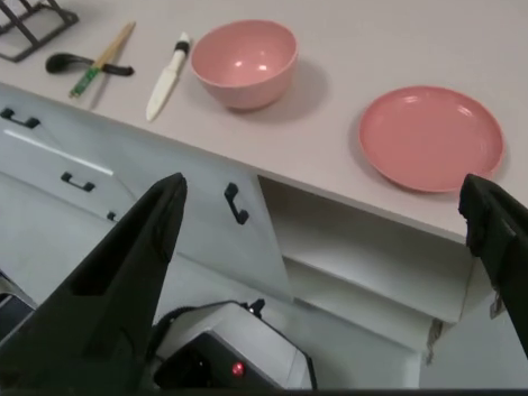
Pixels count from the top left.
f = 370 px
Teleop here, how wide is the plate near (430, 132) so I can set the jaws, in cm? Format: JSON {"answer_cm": 16.3}
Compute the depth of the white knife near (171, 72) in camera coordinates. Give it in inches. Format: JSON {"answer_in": 22.5}
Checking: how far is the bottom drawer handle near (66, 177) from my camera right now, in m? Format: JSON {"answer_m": 0.954}
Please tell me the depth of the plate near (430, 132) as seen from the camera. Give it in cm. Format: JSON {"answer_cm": 46.2}
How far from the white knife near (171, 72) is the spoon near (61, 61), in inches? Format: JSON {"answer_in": 7.8}
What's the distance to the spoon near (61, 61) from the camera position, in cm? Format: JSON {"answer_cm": 60.1}
